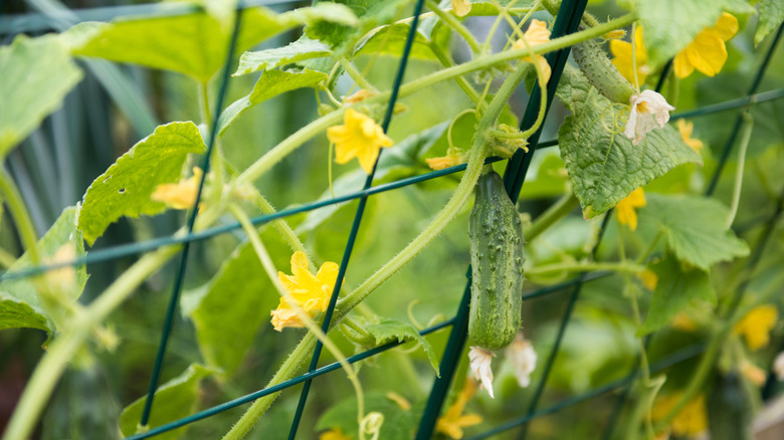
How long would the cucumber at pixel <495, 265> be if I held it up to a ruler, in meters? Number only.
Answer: 0.101
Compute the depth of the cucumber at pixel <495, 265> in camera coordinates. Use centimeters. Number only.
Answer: 55.6
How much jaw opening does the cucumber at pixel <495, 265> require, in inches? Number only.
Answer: 1.1
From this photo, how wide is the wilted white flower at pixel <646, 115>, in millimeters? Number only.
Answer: 24
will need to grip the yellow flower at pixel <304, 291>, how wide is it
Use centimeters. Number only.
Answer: 3.3
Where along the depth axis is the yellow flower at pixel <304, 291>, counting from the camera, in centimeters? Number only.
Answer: 54.3
